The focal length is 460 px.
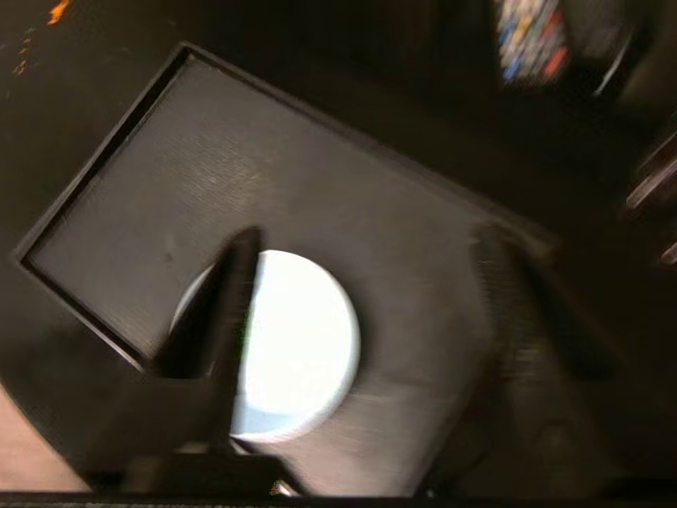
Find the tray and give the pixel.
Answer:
[233, 170]

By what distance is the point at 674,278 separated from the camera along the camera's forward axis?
0.31 meters

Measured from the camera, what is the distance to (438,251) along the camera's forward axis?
33.5cm

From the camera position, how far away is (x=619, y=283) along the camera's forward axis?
1.040 feet

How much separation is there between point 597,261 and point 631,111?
12.5cm

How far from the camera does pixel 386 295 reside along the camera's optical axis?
1.091ft

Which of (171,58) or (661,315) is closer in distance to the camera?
(661,315)

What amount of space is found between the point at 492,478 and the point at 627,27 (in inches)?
14.27

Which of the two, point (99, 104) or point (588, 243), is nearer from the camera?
point (588, 243)

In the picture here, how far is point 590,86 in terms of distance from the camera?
0.36 meters

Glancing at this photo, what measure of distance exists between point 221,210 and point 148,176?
0.08 meters

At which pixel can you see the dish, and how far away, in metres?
[297, 346], 0.324 metres

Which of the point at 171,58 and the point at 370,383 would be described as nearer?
the point at 370,383

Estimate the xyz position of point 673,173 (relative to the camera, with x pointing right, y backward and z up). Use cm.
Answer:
(24.6, -33.1, 5.9)

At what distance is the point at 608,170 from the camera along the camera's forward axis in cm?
34.0

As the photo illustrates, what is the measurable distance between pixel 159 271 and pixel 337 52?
24.8 centimetres

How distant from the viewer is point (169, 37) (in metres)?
0.45

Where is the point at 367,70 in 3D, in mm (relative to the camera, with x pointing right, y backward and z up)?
(25, -399, 162)

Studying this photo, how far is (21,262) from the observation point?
38.9 cm
